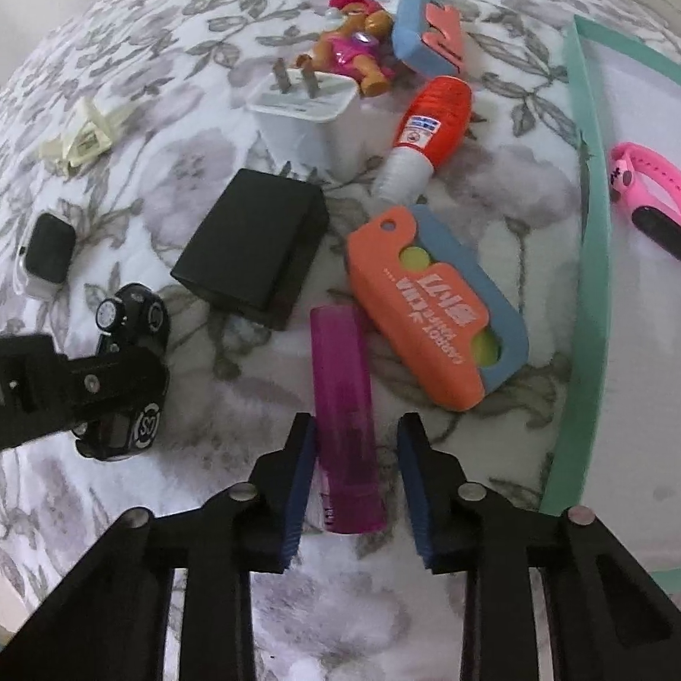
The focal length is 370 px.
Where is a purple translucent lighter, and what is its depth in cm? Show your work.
Pixel: (346, 414)
Edge pixels: (316, 422), (373, 417)
Size in pixels = √((373 − 316)² + (422 − 417)²) = 57 px
True size ≈ 1.9 cm
Depth = focal length × true size ÷ size in pixels = 370 × 1.9 ÷ 57 = 12.3 cm
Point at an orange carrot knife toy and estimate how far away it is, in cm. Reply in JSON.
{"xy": [432, 314], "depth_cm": 11.2}
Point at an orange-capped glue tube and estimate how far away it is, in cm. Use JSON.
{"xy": [426, 136], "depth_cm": 13.1}
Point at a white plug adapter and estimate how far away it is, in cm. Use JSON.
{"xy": [305, 118], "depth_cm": 11.3}
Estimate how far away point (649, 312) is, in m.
0.119
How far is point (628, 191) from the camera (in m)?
0.119
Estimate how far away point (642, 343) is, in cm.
11.7
